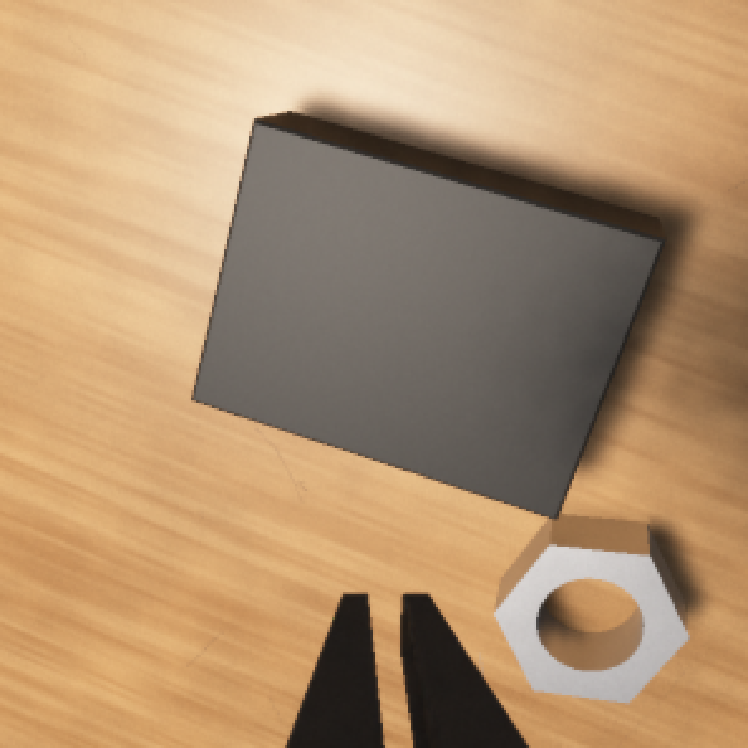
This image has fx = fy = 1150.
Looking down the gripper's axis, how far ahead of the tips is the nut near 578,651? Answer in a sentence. The remaining forward travel before the fingers are even with the nut near 578,651 is 0.113 metres.
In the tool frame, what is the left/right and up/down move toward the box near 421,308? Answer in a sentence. Aligning the claw with the box near 421,308 in the gripper frame takes 0.014 metres right and 0.015 metres up.
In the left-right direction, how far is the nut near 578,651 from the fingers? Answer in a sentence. Compared with the fingertips, the nut near 578,651 sits off to the side by 0.057 metres right.
